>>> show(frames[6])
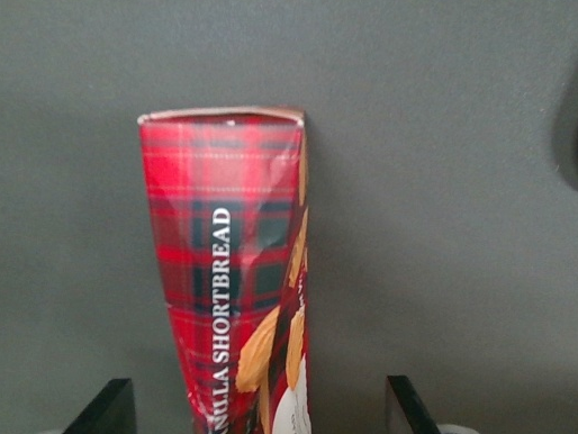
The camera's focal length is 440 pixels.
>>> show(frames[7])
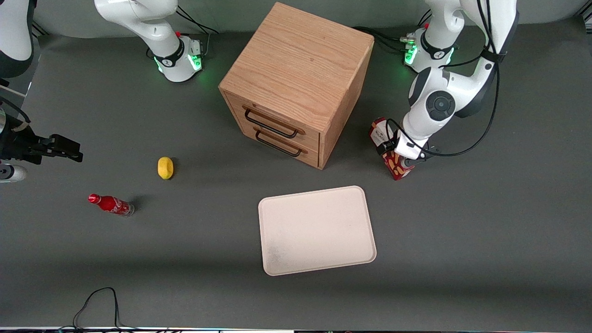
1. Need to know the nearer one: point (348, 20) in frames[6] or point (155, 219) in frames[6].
point (155, 219) in frames[6]
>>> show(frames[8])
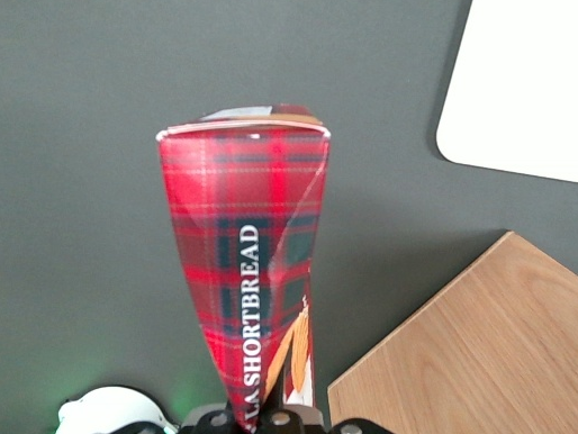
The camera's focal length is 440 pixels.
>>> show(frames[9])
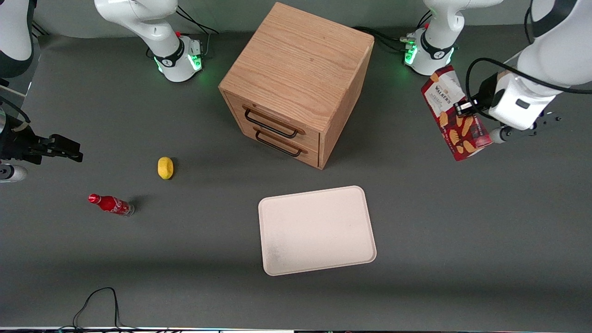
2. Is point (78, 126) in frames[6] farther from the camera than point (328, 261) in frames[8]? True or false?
false
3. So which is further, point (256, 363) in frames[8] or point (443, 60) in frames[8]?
point (443, 60) in frames[8]
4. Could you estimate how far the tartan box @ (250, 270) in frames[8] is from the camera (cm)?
11.0 cm
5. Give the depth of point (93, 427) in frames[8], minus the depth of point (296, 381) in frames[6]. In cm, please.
45.2 cm
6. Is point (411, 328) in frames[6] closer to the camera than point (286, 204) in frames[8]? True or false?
false
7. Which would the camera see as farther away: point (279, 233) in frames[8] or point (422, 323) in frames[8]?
point (422, 323) in frames[8]
